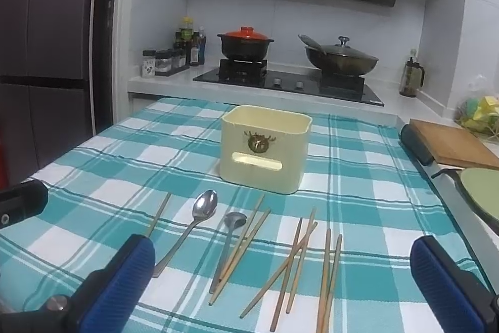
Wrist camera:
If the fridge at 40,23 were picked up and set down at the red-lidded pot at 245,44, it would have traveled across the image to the right.
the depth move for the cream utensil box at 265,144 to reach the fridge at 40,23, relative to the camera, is farther
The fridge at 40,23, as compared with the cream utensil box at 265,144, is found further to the left in the image.
